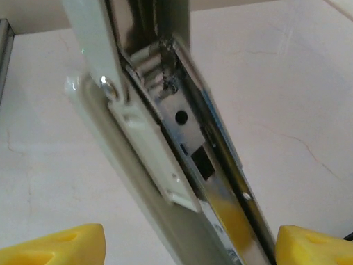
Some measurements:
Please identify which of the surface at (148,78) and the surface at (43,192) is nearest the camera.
The surface at (148,78)

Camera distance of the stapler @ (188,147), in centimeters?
7.3 cm

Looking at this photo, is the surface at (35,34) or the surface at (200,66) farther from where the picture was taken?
The surface at (35,34)

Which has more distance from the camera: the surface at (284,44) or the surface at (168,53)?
The surface at (284,44)

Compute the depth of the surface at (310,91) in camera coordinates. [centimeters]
43.7 cm

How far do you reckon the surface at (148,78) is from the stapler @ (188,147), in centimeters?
2.1 cm

